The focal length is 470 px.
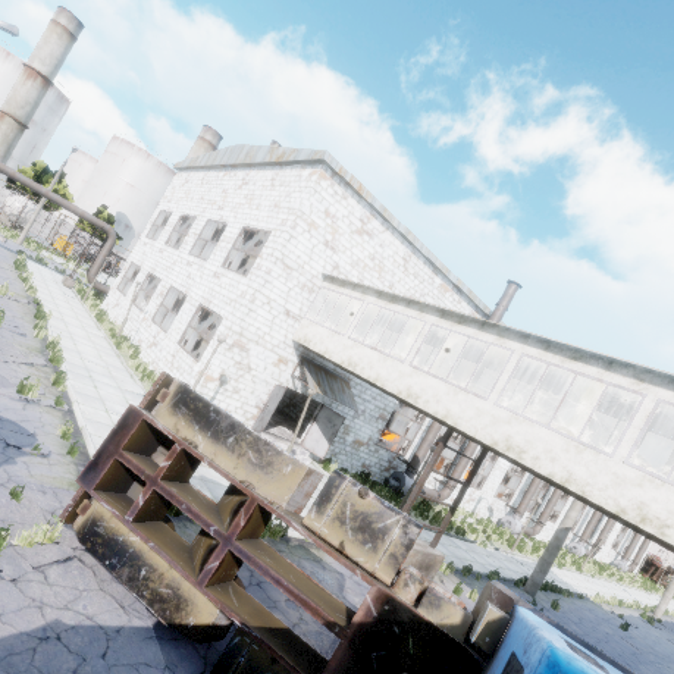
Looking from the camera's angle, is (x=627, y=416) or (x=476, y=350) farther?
(x=476, y=350)

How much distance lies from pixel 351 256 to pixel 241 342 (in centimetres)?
605

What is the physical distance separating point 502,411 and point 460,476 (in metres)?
17.0

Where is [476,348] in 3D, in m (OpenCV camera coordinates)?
(5.14, 0.45, 17.55)

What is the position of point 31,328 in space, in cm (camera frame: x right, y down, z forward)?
(-1170, -33, 1764)

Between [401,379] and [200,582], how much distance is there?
379 inches

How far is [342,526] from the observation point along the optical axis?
6171mm

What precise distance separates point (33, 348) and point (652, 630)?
3473cm

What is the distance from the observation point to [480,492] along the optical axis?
104 feet

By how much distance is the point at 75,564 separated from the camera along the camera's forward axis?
660cm

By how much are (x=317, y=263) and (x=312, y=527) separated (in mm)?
14328

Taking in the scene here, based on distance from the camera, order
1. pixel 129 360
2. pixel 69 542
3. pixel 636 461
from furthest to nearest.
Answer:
pixel 636 461, pixel 129 360, pixel 69 542

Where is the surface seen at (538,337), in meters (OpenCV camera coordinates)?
(5.15, 0.01, 12.24)

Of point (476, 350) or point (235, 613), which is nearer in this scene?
point (235, 613)

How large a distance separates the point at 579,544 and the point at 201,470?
1609 inches

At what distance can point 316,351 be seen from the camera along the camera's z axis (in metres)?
18.2

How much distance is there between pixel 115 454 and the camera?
701 centimetres

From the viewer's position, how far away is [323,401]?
70.9 ft

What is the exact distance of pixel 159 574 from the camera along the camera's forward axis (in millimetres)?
6425

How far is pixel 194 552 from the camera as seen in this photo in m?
6.83

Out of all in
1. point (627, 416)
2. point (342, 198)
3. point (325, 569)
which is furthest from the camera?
point (342, 198)

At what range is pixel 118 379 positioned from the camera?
17.3 m

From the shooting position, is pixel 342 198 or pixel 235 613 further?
pixel 342 198
